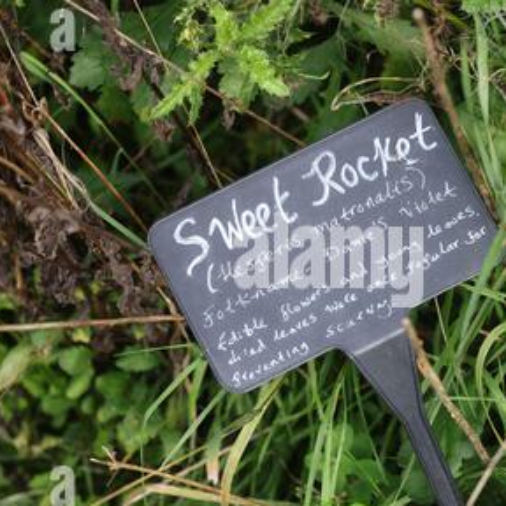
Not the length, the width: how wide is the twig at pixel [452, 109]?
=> 0.4 centimetres
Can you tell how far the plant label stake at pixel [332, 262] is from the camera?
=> 67.3 centimetres
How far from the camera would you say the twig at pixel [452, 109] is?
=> 60.4 centimetres
